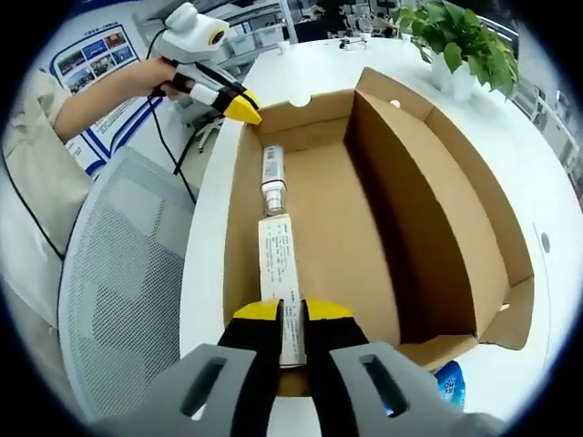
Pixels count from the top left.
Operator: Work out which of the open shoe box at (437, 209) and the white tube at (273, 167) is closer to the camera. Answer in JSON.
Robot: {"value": "open shoe box"}
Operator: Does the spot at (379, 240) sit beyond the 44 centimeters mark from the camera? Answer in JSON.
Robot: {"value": false}
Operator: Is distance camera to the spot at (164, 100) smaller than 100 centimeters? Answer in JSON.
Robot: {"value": false}
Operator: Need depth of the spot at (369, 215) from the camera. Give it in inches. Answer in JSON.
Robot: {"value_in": 8.1}
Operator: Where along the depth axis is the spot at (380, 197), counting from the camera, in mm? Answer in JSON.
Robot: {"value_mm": 207}
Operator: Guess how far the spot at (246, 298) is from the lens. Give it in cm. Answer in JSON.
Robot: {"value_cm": 13.3}
